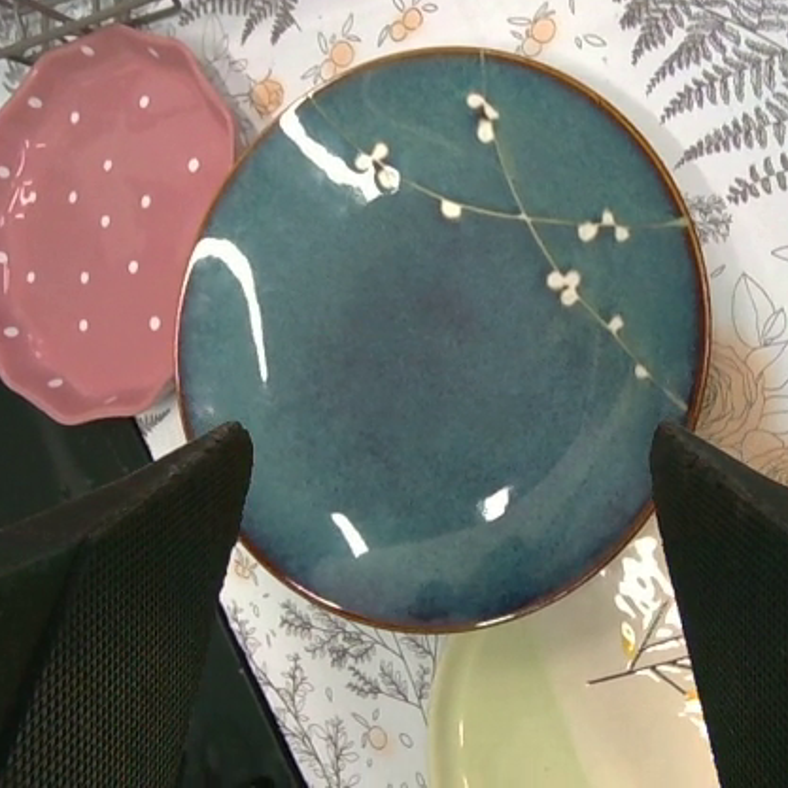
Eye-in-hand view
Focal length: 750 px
### right or left: the pink plate near (110,146) position relative to gripper in the photo?
left

### From the camera's view, to reach the teal plate near (443,307), which way must the pink plate near (110,146) travel horizontally?
right

### Would the gripper fingertips undershoot the pink plate near (110,146) given a forward move of 0.15m?
Yes.

